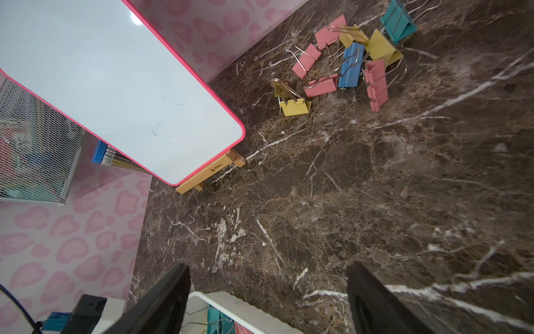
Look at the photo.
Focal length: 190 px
Question: To approach the yellow clip at [381, 49] from its side facing toward the gripper, should you come in from the left or right, in the camera's view?
Answer: left

Question: If the image gets a direction arrow showing which way the gripper must move to reach the blue clip at [353, 56], does it point left or right?
Answer: right

